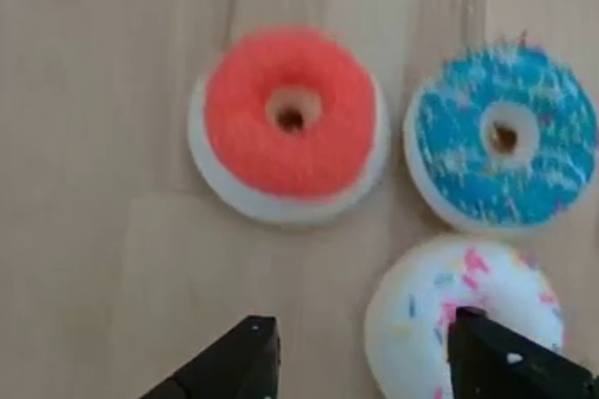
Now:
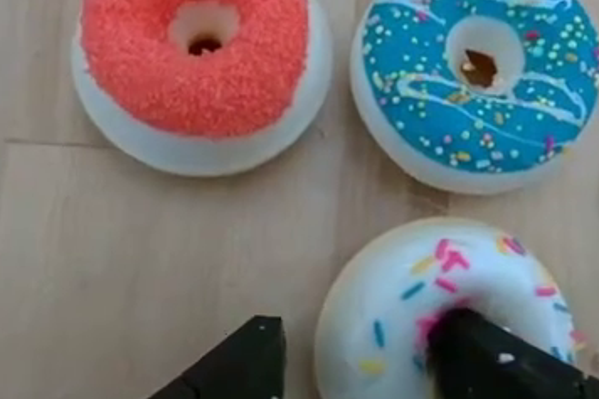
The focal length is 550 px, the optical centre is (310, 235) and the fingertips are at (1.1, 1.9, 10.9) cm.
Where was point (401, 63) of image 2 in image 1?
[447, 143]
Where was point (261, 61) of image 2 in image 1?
[340, 142]
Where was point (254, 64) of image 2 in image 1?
[335, 145]
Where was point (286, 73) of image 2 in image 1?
[359, 151]
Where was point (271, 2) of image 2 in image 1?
[348, 95]
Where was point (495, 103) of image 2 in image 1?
[517, 173]
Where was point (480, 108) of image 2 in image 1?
[506, 178]
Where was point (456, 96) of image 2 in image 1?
[488, 168]
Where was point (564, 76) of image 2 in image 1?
[570, 153]
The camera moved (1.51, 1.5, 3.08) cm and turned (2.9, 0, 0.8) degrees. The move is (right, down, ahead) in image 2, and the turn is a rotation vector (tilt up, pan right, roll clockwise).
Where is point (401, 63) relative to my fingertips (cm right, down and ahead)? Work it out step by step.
In image 1: (447, 143)
Lens distortion: small
With the camera's turn undone = (447, 143) rotated by (-2.9, 0, -0.8) degrees = (445, 170)
Parallax in y = 170 - 63 = 107 px
Pixels from centre = 170 - 235 = -65 px
Depth = (focal length * move down - pixels from centre * move ahead) / parallax = (550 * 1.5 - (-65) * 3.08) / 107 = (825 - (-200.2)) / 107 = 1025.2 / 107 = 9.6 cm
Right of the camera = (x - centre x) * depth / focal length = (401 - 310) * 9.6 / 550 = 1.6 cm
Down from the camera = (y - centre y) * depth / focal length = (63 - 235) * 9.6 / 550 = -3.0 cm
Offset = (right, down, depth) - fingertips = (1.6, -3.0, 9.6) - (1.1, 1.9, 10.9) = (0.5, -4.9, -1.3) cm
Between the fingers? no
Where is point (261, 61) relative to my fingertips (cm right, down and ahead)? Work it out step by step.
In image 1: (340, 142)
Lens distortion: small
With the camera's turn undone = (340, 142) rotated by (-2.9, 0, -0.8) degrees = (339, 170)
Parallax in y = 170 - 61 = 109 px
Pixels from centre = 170 - 235 = -65 px
Depth = (focal length * move down - pixels from centre * move ahead) / parallax = (550 * 1.5 - (-65) * 3.08) / 109 = (825 - (-200.2)) / 109 = 1025.2 / 109 = 9.4 cm
Right of the camera = (x - centre x) * depth / focal length = (261 - 310) * 9.4 / 550 = -0.8 cm
Down from the camera = (y - centre y) * depth / focal length = (61 - 235) * 9.4 / 550 = -3.0 cm
Offset = (right, down, depth) - fingertips = (-0.8, -3.0, 9.4) - (1.1, 1.9, 10.9) = (-1.9, -4.9, -1.5) cm
Between the fingers? no
